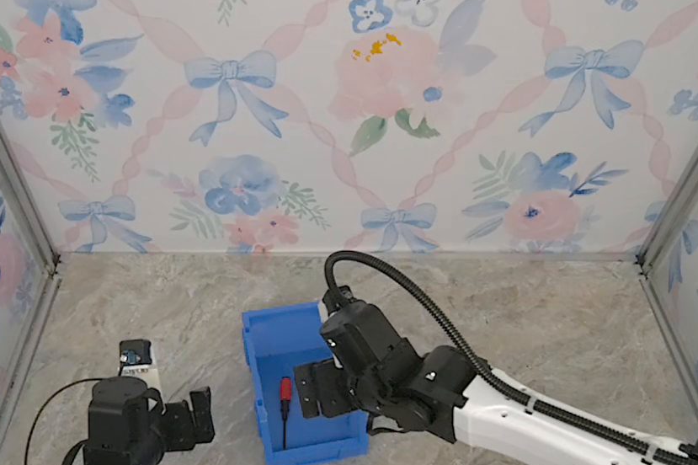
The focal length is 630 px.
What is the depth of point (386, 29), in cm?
92.7
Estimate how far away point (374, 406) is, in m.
0.656
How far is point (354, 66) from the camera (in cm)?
96.6
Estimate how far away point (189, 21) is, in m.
0.919
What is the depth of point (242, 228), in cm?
121.1
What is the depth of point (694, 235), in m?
1.137
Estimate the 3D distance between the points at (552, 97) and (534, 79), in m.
0.047
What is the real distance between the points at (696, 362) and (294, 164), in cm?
80.0
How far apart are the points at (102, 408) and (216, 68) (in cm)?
59.3
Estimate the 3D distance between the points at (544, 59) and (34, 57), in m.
0.774
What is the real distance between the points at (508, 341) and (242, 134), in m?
0.582
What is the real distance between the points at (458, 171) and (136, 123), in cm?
55.8
